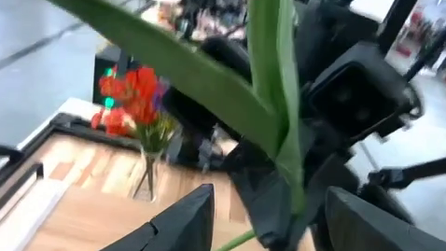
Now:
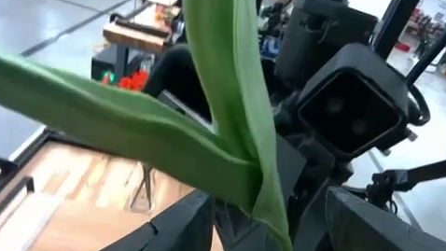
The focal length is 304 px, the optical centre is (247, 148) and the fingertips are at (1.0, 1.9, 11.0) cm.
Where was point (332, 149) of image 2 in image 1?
[338, 131]
